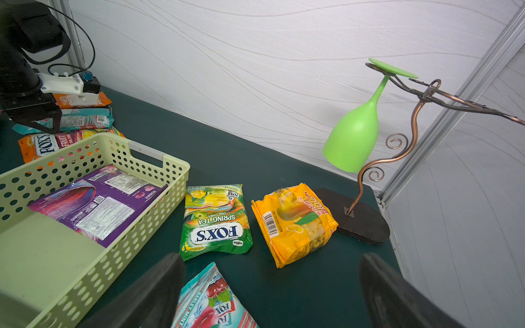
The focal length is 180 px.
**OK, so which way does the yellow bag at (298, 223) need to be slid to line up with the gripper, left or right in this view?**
left

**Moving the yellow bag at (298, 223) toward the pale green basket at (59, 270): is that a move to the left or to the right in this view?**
left

